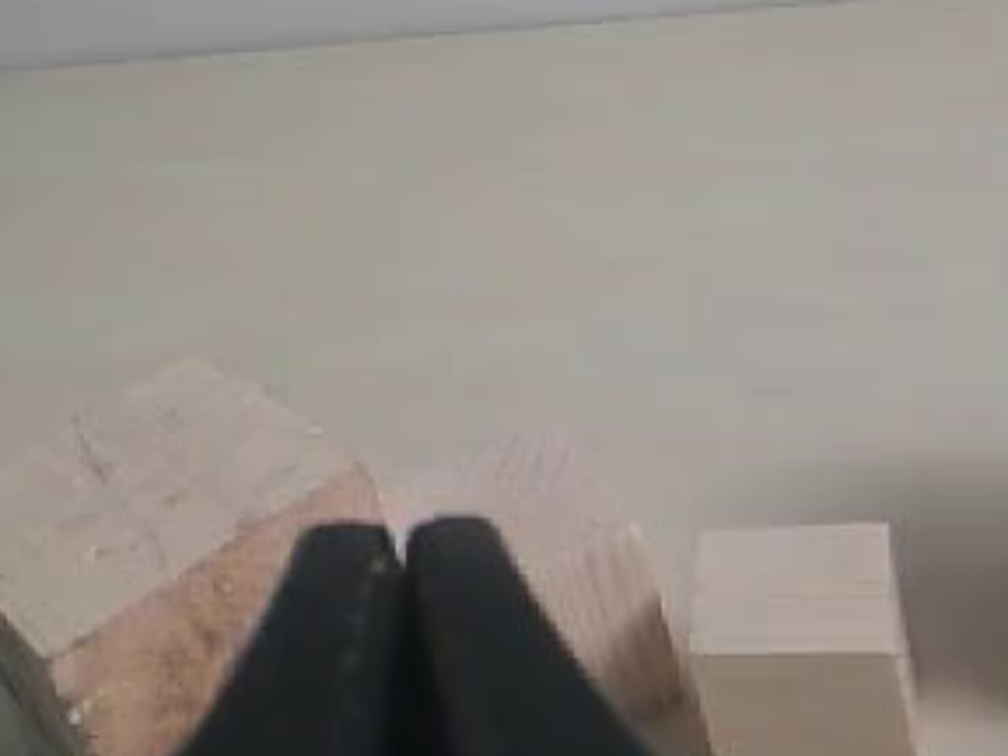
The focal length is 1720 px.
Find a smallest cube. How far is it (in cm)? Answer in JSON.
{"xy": [803, 673], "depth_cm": 34.7}
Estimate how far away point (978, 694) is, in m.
0.37
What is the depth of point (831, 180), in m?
0.58
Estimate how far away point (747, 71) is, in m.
0.67
